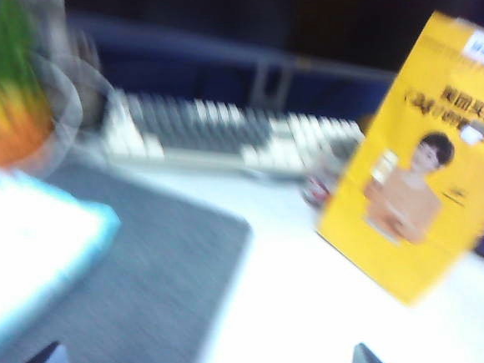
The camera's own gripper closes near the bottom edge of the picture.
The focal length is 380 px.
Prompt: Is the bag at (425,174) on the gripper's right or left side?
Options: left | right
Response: right

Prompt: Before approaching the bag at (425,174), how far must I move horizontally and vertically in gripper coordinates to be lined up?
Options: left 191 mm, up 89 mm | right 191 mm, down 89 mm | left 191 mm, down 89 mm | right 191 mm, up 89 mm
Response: right 191 mm, down 89 mm

